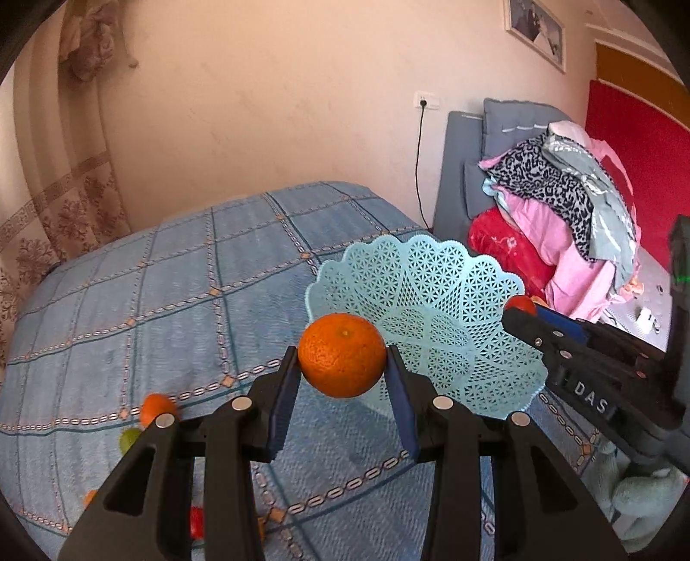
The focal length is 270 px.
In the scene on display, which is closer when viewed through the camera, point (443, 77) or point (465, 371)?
point (465, 371)

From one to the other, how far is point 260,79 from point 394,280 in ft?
3.44

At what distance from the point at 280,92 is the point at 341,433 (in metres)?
1.17

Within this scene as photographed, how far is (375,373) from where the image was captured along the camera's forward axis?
107 millimetres

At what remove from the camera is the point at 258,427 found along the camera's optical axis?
2.71 inches

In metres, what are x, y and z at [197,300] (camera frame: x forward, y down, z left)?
(0.292, 0.019, 0.178)

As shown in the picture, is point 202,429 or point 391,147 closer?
point 202,429

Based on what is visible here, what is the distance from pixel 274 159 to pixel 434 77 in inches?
37.84

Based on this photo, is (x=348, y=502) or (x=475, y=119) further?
(x=475, y=119)

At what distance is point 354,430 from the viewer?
0.19 m

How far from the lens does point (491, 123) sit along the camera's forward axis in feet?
3.54

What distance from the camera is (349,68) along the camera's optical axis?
892mm

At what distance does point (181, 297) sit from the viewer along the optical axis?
0.968 ft

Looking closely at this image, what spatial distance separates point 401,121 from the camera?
114.7cm

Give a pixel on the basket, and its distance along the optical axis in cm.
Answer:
(414,276), 28.9 cm

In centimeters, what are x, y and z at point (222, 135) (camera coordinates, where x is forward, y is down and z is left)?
(88.7, -61.7, 49.4)

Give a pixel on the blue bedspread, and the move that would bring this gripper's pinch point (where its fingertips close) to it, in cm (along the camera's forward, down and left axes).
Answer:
(172,302), offset (15.8, -1.3, 21.6)

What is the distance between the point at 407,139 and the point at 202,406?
1.44 meters

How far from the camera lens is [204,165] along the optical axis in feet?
3.05
